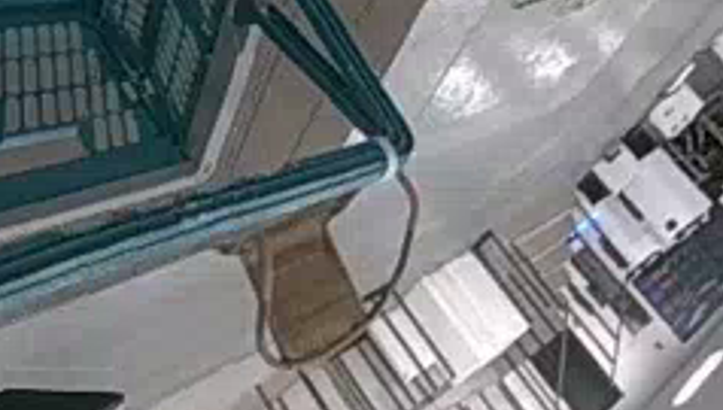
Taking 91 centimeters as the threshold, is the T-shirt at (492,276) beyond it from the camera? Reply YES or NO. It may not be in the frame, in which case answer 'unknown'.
unknown
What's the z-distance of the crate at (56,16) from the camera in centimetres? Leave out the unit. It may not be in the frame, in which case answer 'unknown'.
44.3
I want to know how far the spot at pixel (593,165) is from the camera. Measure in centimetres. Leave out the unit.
659.5
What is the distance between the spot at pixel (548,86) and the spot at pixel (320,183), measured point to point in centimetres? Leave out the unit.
382.4
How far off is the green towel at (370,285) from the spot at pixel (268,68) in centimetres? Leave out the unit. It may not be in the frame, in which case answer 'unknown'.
unknown
